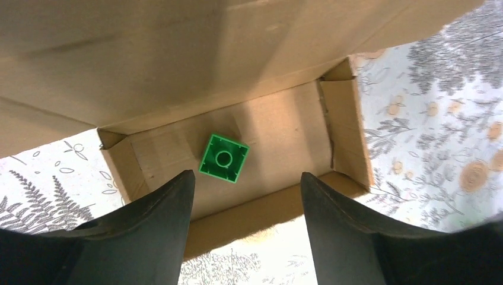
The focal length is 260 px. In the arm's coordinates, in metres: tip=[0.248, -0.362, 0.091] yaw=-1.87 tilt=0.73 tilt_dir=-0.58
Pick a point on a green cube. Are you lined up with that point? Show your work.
Green cube: pixel (226, 152)
Going straight down, the gripper lands at: (232, 156)
Gap right in the picture ≈ -0.005 m
Gap up in the picture ≈ 0.003 m
Picture right, in the arm's axes = (cos(yaw), sin(yaw)) = (cos(-1.87), sin(-1.87)) = (-0.295, -0.956)
Picture up, in the arm's axes = (-sin(yaw), cos(yaw)) = (0.956, -0.295)
Move = gap right × picture right + gap up × picture up = -0.005 × (-0.295, -0.956) + 0.003 × (0.956, -0.295) = (0.004, 0.004) m
Target = tip + move = (0.248, -0.362) + (0.004, 0.004) = (0.252, -0.358) m
Length of the move = √(0.004² + 0.004²) = 0.006 m
Lined up (within 0.02 m)? 0.006 < 0.02, so yes
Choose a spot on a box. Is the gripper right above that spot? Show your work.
Box: pixel (165, 72)
Going straight down, the gripper lands at: (232, 156)
Gap right in the picture ≈ -0.041 m
Gap up in the picture ≈ 0.056 m
Picture right, in the arm's axes = (cos(yaw), sin(yaw)) = (cos(-1.87), sin(-1.87)) = (-0.295, -0.956)
Picture up, in the arm's axes = (-sin(yaw), cos(yaw)) = (0.956, -0.295)
Move = gap right × picture right + gap up × picture up = -0.041 × (-0.295, -0.956) + 0.056 × (0.956, -0.295) = (0.066, 0.023) m
Target = tip + move = (0.248, -0.362) + (0.066, 0.023) = (0.314, -0.339) m
Length of the move = √(0.066² + 0.023²) = 0.070 m
Lined up (within 0.02 m)? 0.070 ≥ 0.02, so no
